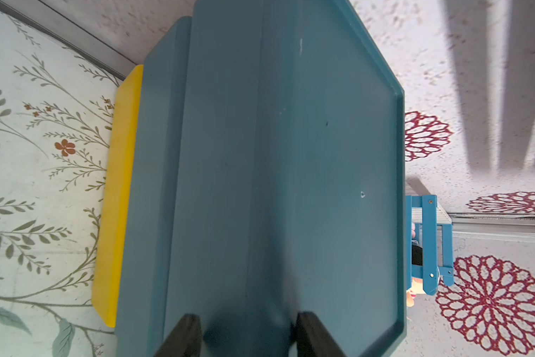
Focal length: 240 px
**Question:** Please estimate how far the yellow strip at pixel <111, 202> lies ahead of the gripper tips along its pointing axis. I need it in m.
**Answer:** 0.113 metres

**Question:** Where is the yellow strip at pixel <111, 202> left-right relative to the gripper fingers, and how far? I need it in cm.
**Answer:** left 12.0 centimetres

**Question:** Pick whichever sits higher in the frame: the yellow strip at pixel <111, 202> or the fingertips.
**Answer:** the yellow strip at pixel <111, 202>

